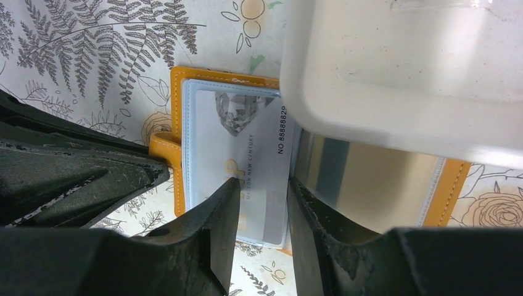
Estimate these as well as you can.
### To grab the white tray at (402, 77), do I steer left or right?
Right

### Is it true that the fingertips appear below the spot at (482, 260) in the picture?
No

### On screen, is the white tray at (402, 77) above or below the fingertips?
Above

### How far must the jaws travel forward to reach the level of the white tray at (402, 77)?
1.8 centimeters

